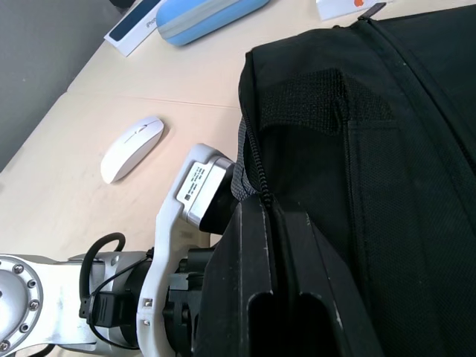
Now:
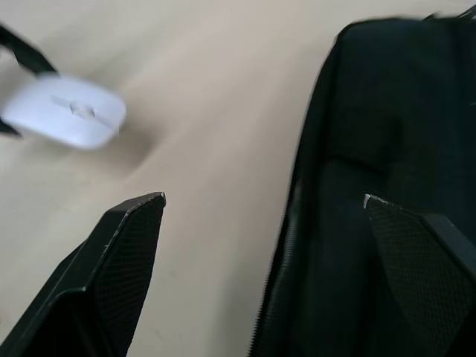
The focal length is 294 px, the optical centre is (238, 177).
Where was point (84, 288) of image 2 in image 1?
on the gripper
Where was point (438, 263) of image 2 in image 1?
on the gripper
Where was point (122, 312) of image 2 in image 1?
on the gripper
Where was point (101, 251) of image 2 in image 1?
on the gripper
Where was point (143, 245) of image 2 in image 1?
on the gripper
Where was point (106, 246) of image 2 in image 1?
on the gripper
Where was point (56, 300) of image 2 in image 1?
on the gripper
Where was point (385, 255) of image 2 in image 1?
on the gripper
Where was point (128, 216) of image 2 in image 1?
on the gripper
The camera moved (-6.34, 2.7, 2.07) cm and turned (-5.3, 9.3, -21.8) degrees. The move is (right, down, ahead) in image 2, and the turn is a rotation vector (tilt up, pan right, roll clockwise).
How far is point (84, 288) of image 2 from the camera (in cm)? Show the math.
In image 1: it moves with the camera, so can't triangulate
Depth ≈ 5.6 cm
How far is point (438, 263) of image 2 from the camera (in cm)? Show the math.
In image 1: it moves with the camera, so can't triangulate
Depth ≈ 6.6 cm
